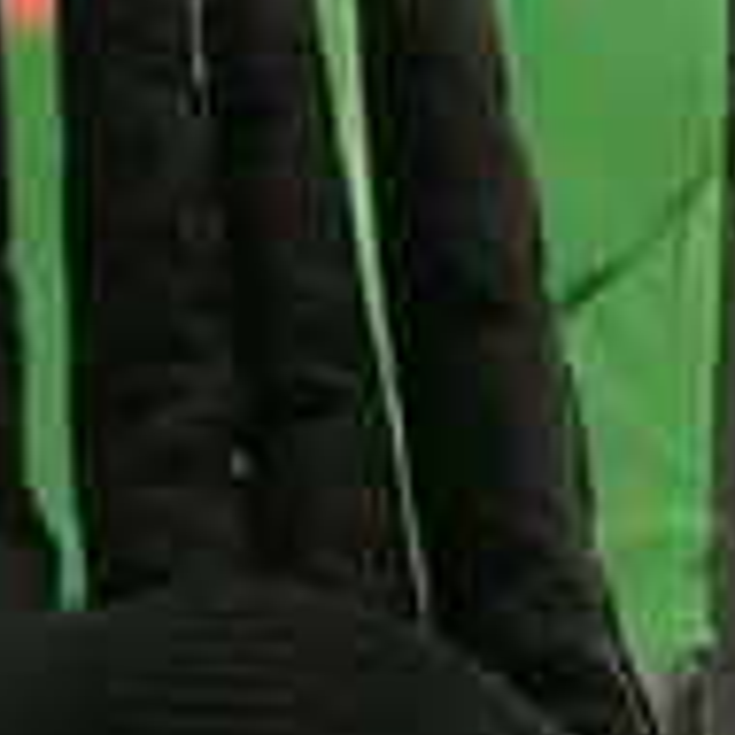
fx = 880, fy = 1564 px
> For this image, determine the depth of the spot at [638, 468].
173.2 cm
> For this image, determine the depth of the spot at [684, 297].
171.9 cm
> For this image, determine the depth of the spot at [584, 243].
160.9 cm
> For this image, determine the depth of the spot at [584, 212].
160.1 cm
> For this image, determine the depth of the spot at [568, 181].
158.3 cm
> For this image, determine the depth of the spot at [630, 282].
167.0 cm
